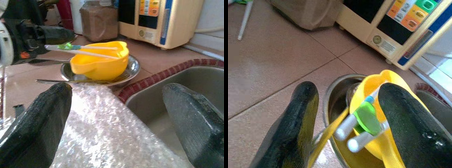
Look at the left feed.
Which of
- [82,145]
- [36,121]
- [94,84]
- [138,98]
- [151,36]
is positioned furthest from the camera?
[151,36]

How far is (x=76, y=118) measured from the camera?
0.175 meters

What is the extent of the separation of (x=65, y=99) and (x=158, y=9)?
14.58 inches

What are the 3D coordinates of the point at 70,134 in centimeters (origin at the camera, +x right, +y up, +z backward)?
(-4.6, -5.9, -15.7)

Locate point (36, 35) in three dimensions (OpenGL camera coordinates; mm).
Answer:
(-109, 68, -203)

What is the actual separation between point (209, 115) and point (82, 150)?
121 millimetres

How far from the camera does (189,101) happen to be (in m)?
0.070

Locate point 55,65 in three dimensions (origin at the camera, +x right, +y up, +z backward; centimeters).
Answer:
(-14.5, 4.2, -36.5)

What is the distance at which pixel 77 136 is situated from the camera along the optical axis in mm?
154

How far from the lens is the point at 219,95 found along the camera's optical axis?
366 millimetres

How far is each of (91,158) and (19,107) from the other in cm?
17.6

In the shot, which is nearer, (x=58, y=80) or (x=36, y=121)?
(x=36, y=121)

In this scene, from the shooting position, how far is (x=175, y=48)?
43.9 centimetres

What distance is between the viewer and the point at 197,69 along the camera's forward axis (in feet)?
1.194

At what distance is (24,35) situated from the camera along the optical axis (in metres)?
0.194

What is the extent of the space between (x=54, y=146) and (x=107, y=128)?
91 mm

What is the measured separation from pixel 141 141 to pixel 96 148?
45 millimetres

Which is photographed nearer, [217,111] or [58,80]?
[217,111]

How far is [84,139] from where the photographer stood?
0.491ft

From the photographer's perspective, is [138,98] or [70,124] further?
[138,98]

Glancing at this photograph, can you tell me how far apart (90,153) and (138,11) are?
1.337ft

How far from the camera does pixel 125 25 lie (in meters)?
0.479

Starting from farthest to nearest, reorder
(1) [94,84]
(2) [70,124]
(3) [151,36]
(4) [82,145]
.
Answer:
(3) [151,36], (1) [94,84], (2) [70,124], (4) [82,145]
